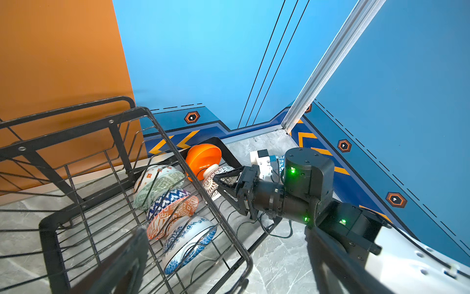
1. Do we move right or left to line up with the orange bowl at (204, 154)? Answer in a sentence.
Horizontally, the orange bowl at (204, 154) is offset from the gripper to the left.
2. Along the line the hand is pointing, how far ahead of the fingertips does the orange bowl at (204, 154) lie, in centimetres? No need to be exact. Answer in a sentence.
Depth-wise, along the approach, the orange bowl at (204, 154) lies in front of the fingers by 31 centimetres.
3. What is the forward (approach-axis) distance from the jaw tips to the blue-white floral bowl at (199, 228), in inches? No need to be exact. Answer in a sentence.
The blue-white floral bowl at (199, 228) lies ahead of the gripper tips, along the gripper axis, by 6 inches.
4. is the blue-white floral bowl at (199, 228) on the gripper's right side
No.
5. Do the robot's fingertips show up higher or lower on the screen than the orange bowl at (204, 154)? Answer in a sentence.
In the image, the robot's fingertips appear lower than the orange bowl at (204, 154).
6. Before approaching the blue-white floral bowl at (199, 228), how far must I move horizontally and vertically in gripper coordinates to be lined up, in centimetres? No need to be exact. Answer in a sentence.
The alignment correction needed for the blue-white floral bowl at (199, 228) in the gripper's frame is 5 centimetres left and 18 centimetres down.
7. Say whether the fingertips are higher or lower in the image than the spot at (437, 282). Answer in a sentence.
In the image, the fingertips appear higher than the spot at (437, 282).
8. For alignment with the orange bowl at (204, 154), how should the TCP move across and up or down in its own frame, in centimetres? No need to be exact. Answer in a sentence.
The in-plane displacement from the gripper axis to the orange bowl at (204, 154) amounts to 6 centimetres left and 12 centimetres down.
